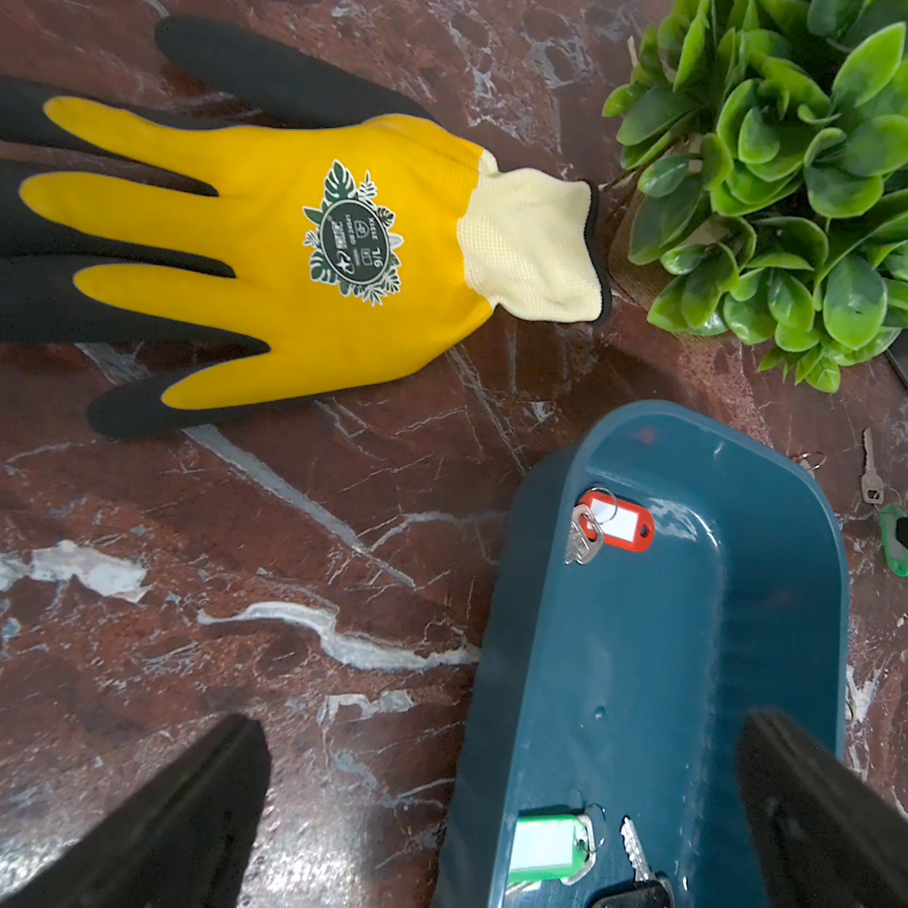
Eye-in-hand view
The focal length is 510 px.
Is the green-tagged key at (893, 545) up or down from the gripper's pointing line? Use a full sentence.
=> To aim directly at the green-tagged key at (893, 545), the end effector must shift, in its own frame, down.
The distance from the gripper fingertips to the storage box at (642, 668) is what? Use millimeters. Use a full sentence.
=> The Euclidean distance from the gripper fingertips to the storage box at (642, 668) is 184mm.
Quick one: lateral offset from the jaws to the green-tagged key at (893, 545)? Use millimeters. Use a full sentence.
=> The lateral shift required before the jaws line up with the green-tagged key at (893, 545) is 290mm right.
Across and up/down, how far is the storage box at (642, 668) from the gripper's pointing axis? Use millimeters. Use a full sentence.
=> In the tool frame, pointing the fingers straight at the storage box at (642, 668) calls for a shift of 71mm right and 119mm down.
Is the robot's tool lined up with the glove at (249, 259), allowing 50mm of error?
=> No
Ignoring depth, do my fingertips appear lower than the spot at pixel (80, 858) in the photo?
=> No.
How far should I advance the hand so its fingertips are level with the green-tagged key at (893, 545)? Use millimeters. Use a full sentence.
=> For the fingertips to be even with the green-tagged key at (893, 545), the arm must advance 243mm.
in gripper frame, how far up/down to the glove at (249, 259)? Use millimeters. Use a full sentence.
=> The up/down offset of the glove at (249, 259) from the tool axis, in the gripper's frame, is 64mm up.
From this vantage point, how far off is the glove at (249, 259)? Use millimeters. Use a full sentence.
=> The depth of the glove at (249, 259) is 174mm.
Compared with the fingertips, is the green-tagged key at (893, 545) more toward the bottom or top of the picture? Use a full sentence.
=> The green-tagged key at (893, 545) is nearer the top of the picture than the fingertips.
